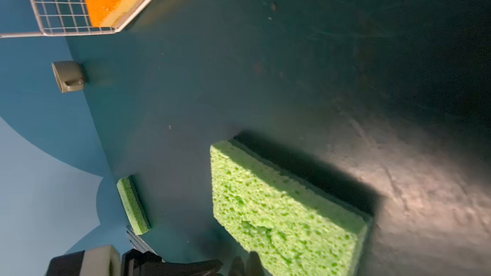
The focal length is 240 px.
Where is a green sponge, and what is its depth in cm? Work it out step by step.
Position in the image: (125, 185)
Edges: (122, 178), (143, 233)
Size in the image = √((143 - 122)² + (233 - 178)²) = 59 px
Physical size ≈ 11.5 cm
Depth = focal length × physical size / size in the image = 240 × 11.5 / 59 = 46.8 cm
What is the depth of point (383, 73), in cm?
10.5
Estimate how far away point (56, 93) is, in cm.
66.1
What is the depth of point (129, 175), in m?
0.52
